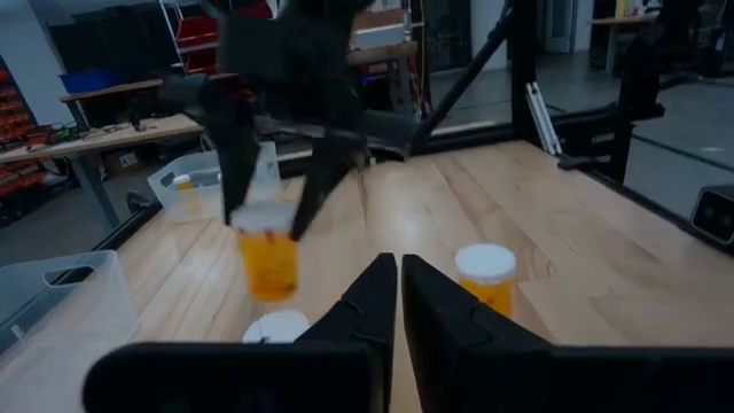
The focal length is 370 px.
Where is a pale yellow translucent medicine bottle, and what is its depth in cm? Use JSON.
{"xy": [264, 218], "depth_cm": 25.4}
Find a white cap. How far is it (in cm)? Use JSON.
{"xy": [485, 259], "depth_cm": 28.8}
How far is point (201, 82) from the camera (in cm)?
25.9
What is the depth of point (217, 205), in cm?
61.2
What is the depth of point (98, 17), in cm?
367.1
